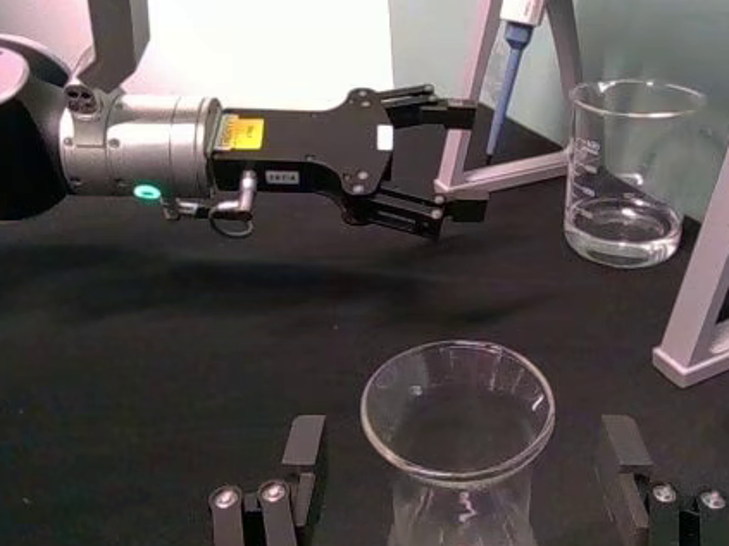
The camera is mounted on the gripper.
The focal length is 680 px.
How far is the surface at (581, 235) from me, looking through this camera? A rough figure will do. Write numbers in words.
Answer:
four hundred eighty-nine millimetres
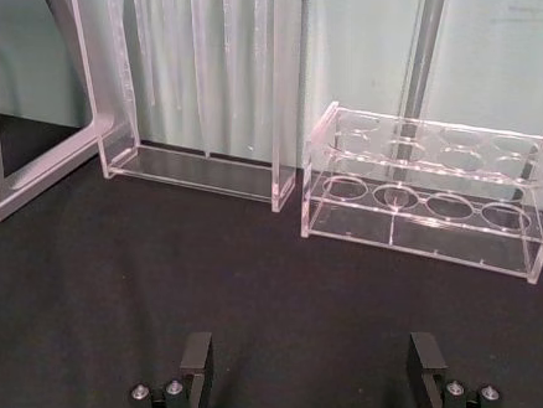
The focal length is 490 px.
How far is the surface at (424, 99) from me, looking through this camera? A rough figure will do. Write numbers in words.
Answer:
three hundred sixty-two millimetres
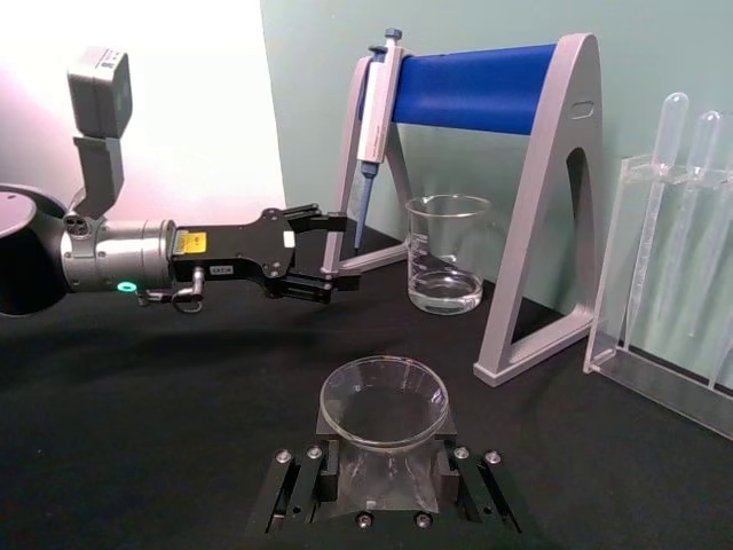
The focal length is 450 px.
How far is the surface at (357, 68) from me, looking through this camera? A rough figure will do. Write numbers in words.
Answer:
five hundred thirty-eight millimetres
